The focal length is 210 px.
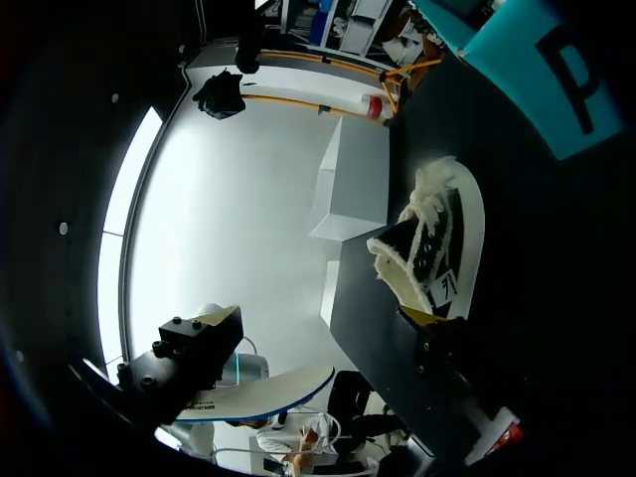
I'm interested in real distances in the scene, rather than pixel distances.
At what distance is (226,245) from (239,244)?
11.7 centimetres

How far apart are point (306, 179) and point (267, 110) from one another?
867 millimetres

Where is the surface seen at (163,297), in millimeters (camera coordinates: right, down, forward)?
(-1348, 525, 1377)

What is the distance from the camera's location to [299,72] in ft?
5.351

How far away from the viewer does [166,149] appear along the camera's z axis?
1549mm

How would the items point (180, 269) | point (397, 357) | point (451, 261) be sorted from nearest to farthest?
point (451, 261), point (397, 357), point (180, 269)

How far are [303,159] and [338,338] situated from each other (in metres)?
1.515

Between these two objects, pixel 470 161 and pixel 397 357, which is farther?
pixel 397 357

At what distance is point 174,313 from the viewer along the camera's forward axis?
1.376 m

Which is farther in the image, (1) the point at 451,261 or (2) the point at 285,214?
(2) the point at 285,214

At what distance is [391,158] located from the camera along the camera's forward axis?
19.35 inches

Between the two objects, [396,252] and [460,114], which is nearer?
[396,252]

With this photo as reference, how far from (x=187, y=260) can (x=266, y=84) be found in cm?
198.3

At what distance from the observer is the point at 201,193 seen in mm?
1564

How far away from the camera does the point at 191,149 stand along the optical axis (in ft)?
5.238

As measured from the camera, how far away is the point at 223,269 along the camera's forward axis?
1.517 metres

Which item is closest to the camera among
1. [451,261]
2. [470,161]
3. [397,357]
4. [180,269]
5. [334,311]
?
[451,261]

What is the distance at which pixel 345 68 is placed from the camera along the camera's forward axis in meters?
1.668

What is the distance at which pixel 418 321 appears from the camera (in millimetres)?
85

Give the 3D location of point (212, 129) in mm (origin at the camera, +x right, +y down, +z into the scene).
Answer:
(-1054, -1047, 1657)

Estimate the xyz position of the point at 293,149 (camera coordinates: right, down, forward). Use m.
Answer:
(-0.236, -0.780, 1.753)

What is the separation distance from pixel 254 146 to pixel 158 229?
1.153 meters

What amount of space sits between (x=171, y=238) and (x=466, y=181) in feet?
6.315
